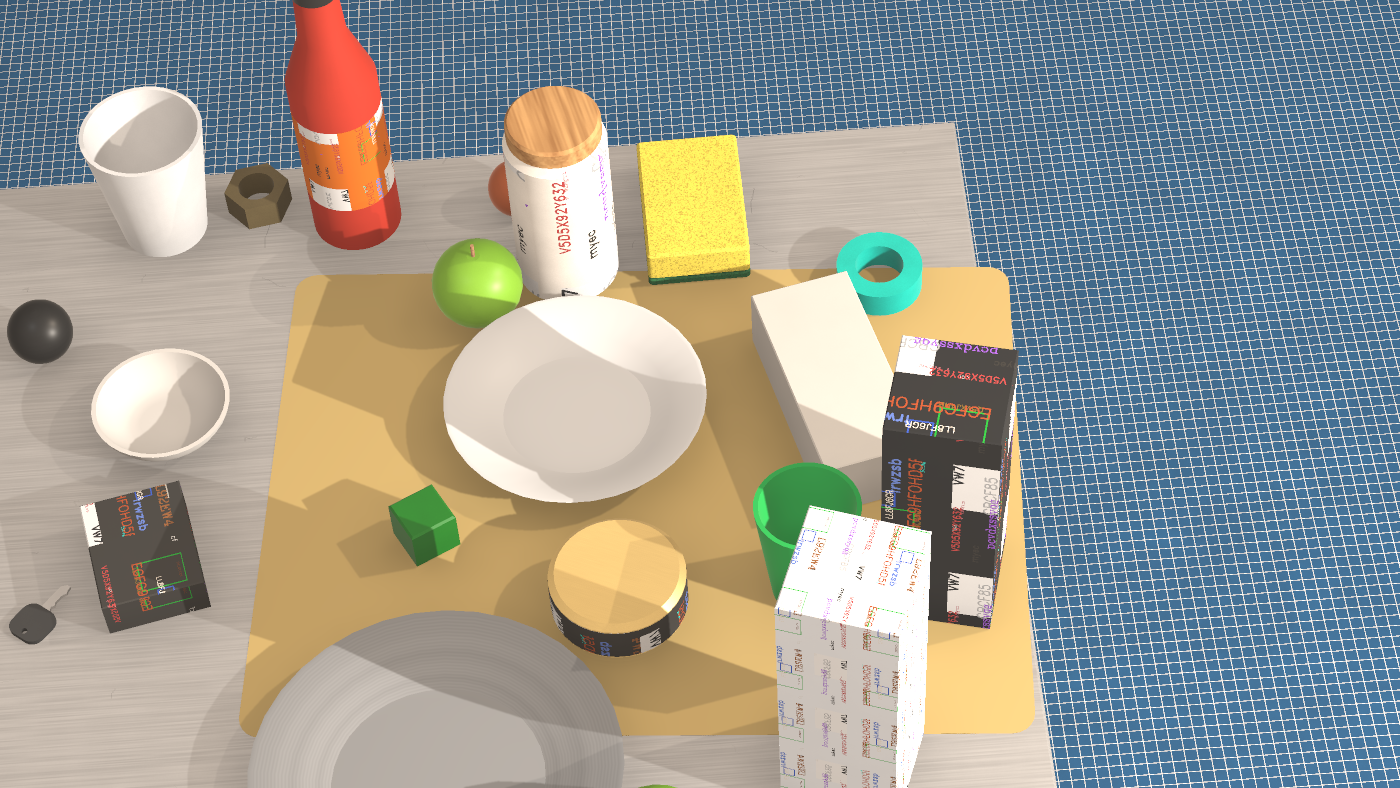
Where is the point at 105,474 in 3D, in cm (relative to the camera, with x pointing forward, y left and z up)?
(193.0, 38.3, -5.2)

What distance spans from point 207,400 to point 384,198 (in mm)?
185

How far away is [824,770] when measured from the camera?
5.624 ft

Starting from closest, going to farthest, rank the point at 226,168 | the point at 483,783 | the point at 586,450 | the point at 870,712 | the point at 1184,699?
the point at 870,712, the point at 483,783, the point at 586,450, the point at 1184,699, the point at 226,168

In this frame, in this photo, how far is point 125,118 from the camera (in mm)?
2022

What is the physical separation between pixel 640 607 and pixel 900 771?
198 millimetres

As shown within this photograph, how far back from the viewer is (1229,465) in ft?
9.711

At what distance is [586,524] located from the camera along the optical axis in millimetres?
1891

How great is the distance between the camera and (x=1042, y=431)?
2995mm

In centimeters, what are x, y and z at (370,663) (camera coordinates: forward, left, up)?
(181.6, 20.0, -16.3)

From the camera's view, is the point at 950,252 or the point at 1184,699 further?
the point at 1184,699

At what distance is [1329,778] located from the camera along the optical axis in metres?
2.736

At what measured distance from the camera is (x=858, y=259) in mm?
1998

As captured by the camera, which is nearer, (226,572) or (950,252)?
(226,572)

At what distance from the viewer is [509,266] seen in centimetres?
196.5

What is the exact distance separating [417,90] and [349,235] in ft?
4.316

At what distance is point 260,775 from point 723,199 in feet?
1.687
